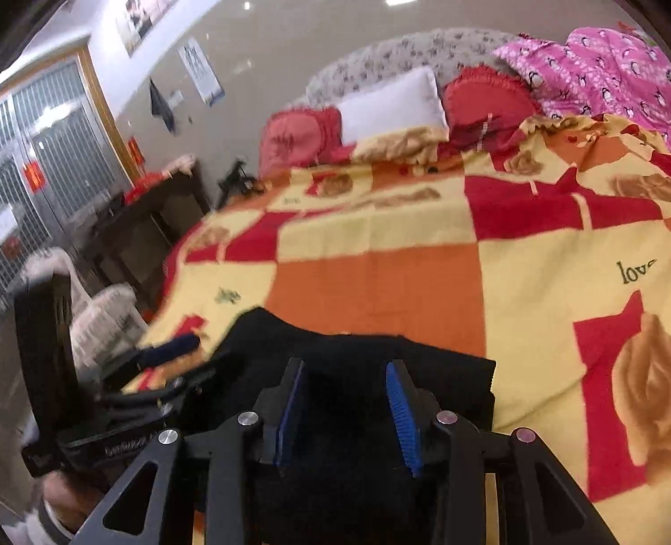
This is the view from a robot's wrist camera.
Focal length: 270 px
lens-to-pixel <157, 170> distance	184.4 cm
pixel <499, 407> z-depth	13.9 cm
depth of pixel <502, 240>	23.0 cm
pixel <502, 240>–pixel <328, 112> distance	77.2 cm
pixel <499, 369> depth	16.0 cm
viewer distance to pixel <286, 315>	29.4 cm
pixel <306, 182> camera depth	80.5 cm
pixel <328, 112> depth estimate	79.3 cm
